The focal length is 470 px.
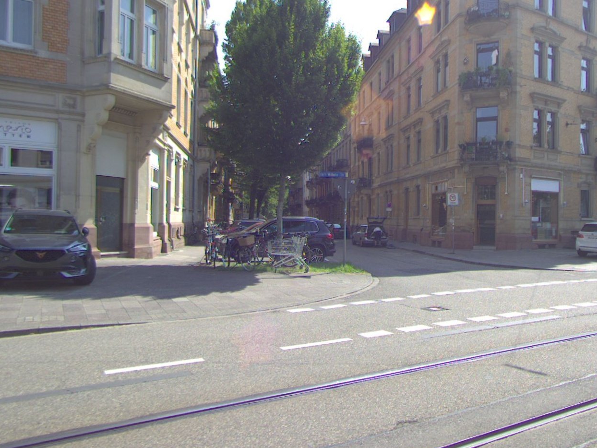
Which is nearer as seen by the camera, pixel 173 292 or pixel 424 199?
pixel 173 292

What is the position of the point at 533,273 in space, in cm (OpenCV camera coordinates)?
(649, 132, 1263)

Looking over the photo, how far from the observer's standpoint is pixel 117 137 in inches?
646

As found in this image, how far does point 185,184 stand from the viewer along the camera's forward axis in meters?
28.5

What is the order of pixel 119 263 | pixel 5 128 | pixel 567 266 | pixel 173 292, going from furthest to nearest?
1. pixel 567 266
2. pixel 5 128
3. pixel 119 263
4. pixel 173 292

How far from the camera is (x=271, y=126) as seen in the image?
522 inches

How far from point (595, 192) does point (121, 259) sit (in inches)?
1076

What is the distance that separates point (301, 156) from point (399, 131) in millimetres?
23037

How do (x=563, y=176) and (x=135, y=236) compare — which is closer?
(x=135, y=236)

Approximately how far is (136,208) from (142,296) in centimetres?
884

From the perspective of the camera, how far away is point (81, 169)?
14931 millimetres

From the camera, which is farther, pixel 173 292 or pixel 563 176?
pixel 563 176

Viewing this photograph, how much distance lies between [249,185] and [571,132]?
22704 millimetres

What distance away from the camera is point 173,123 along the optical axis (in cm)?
2351

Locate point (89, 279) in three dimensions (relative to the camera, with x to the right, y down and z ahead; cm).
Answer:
(-432, 111, 1019)

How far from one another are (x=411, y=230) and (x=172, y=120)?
17.5 m

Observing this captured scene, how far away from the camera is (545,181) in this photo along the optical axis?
25.2 m

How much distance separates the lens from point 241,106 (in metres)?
13.7

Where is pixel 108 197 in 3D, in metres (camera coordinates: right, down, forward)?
(-6.33, -0.88, 16.32)

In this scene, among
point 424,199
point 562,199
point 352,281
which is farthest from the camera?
point 424,199

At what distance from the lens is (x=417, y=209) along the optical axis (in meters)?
31.5

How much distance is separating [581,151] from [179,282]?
86.0 feet

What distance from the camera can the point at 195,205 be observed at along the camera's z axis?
3197 centimetres
